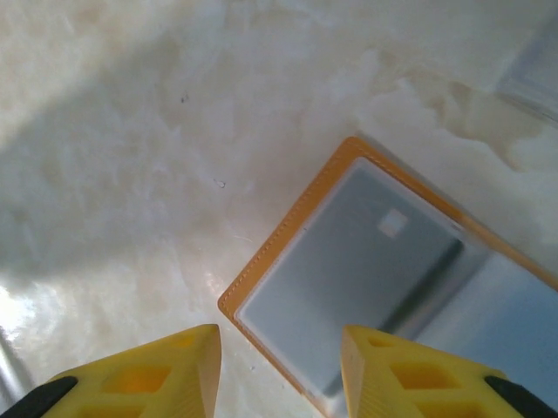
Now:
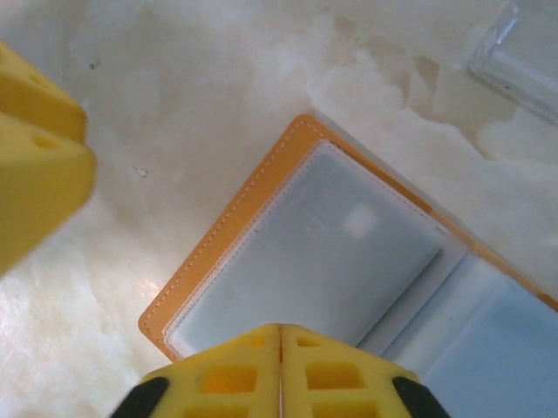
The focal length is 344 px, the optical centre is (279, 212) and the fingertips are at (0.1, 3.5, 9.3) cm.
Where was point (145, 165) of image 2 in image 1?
[223, 178]
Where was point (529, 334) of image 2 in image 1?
[546, 322]
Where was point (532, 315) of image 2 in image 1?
[549, 306]
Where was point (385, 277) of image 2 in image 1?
[416, 271]
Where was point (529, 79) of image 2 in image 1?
[556, 100]
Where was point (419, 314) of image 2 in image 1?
[446, 303]
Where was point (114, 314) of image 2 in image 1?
[200, 296]
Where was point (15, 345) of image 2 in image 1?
[126, 317]
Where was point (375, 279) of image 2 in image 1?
[407, 273]
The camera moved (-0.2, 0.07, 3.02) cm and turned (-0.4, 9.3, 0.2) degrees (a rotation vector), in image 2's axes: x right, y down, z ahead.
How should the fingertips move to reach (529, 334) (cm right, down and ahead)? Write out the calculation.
In image 1: (546, 322)
Lens distortion: small
Without the rotation = (546, 322) rotated by (0.4, -9.3, -0.2) degrees = (466, 308)
Disparity in x = 466 - 529 = -63 px
Pixels from centre = 466 - 279 = 187 px
Depth = (focal length × move right - pixels from centre × move ahead) / disparity = (344 × (-0.2) - 187 × 3.02) / (-63) = (-68.8 - 564.74) / (-63) = -633.54 / (-63) = 10.1 cm
Right of the camera ≈ 7.5 cm
Down from the camera ≈ 3.6 cm
Offset = (right, down, depth) - fingertips = (7.5, 3.6, 10.1) - (0.1, 3.5, 9.3) = (7.4, 0.1, 0.8) cm
Between the fingers? no
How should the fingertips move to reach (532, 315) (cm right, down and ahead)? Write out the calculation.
In image 1: (549, 306)
Lens distortion: small
Without the rotation = (549, 306) rotated by (0.4, -9.3, -0.2) degrees = (468, 293)
Disparity in x = 468 - 532 = -64 px
Pixels from centre = 468 - 279 = 189 px
Depth = (focal length × move right - pixels from centre × move ahead) / disparity = (344 × (-0.2) - 189 × 3.02) / (-64) = (-68.8 - 570.78) / (-64) = -639.58 / (-64) = 10.0 cm
Right of the camera = (x - centre x) × depth / focal length = (532 - 279) × 10.0 / 344 = 7.4 cm
Down from the camera = (y - centre y) × depth / focal length = (315 - 212) × 10.0 / 344 = 3.0 cm
Offset = (right, down, depth) - fingertips = (7.4, 3.0, 10.0) - (0.1, 3.5, 9.3) = (7.3, -0.5, 0.7) cm
Between the fingers? no
